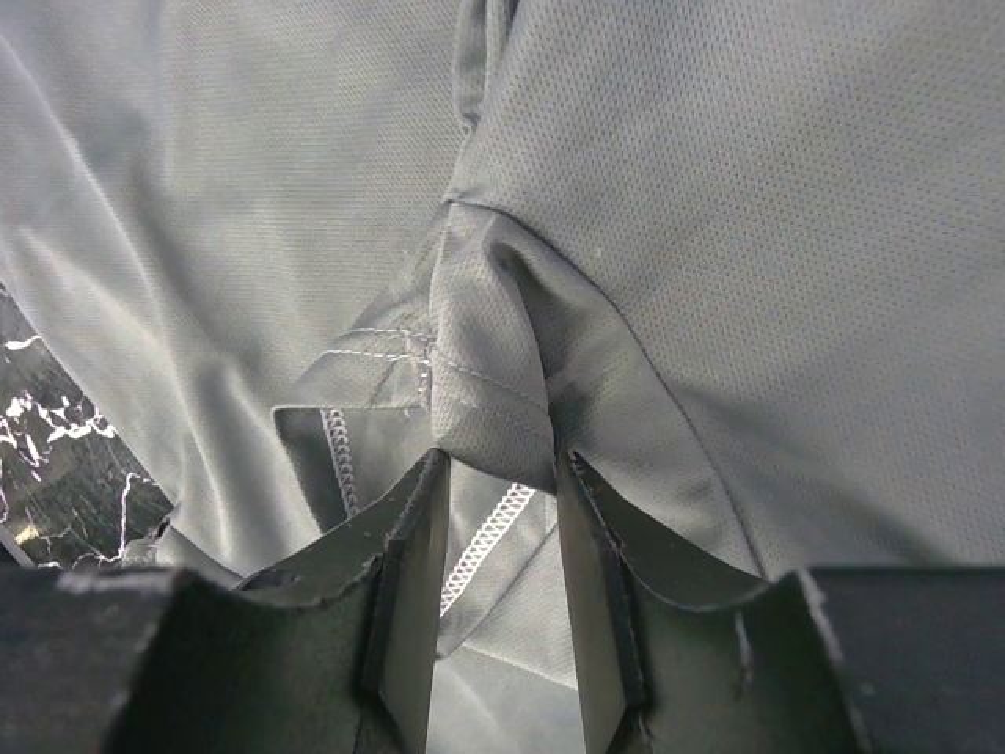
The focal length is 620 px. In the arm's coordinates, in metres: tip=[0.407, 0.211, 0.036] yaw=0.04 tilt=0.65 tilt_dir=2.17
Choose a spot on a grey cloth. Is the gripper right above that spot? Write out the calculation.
Grey cloth: pixel (682, 244)
Spot straight below the gripper: (501, 463)
Offset right in the picture ~ 0.036 m
Offset up in the picture ~ 0.051 m
Picture right, in the arm's axes = (cos(yaw), sin(yaw)) = (cos(0.04), sin(0.04)) = (0.999, 0.040)
Picture up, in the arm's axes = (-sin(yaw), cos(yaw)) = (-0.040, 0.999)
Move = offset right * picture right + offset up * picture up = 0.036 * (0.999, 0.040) + 0.051 * (-0.040, 0.999) = (0.034, 0.052) m
Goal = tip + move = (0.407, 0.211) + (0.034, 0.052) = (0.441, 0.263) m
Length of the move = sqrt(0.034**2 + 0.052**2) = 0.062 m
Lined up (within 0.02 m)? 0.062 >= 0.02, so no
